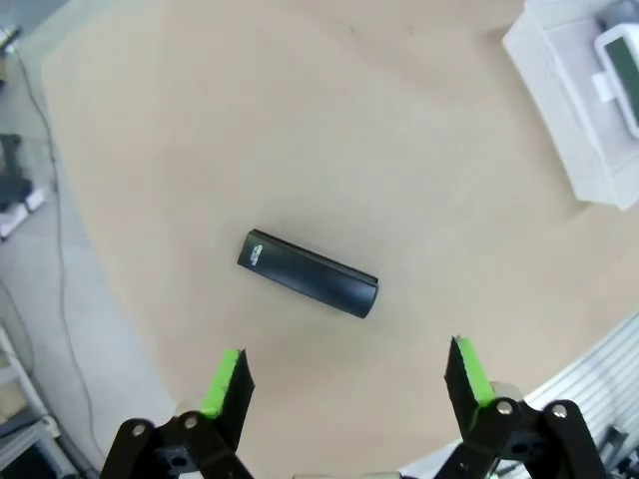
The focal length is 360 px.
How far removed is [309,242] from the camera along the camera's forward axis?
31.6 cm

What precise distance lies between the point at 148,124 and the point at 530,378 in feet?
1.55

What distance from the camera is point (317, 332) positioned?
323mm

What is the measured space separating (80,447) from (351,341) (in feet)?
3.21

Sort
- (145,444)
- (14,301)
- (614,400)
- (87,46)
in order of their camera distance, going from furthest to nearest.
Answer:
(14,301) > (614,400) > (87,46) > (145,444)

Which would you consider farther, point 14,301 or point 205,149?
point 14,301

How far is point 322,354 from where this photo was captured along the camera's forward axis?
32.6cm

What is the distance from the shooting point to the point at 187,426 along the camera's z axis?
0.09 meters

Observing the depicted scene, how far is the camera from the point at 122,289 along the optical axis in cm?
31.1

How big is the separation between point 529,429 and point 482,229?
0.27 meters

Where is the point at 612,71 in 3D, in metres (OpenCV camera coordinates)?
(0.351, -0.230, 0.298)

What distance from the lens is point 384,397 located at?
333mm

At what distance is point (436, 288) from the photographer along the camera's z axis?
1.066ft

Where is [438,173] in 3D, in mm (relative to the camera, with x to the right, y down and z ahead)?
(103, -79, 315)

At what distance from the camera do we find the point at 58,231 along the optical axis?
0.67 m

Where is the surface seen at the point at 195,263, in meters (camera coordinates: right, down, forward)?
(-0.119, 0.005, 0.313)

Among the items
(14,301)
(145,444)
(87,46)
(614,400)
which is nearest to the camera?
(145,444)

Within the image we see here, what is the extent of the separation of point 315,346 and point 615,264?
1.188 ft

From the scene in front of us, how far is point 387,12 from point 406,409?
39.9 centimetres

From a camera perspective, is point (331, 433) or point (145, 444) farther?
point (331, 433)

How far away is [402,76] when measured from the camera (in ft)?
1.00

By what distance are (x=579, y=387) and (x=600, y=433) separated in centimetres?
16.2

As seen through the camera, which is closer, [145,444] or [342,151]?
[145,444]
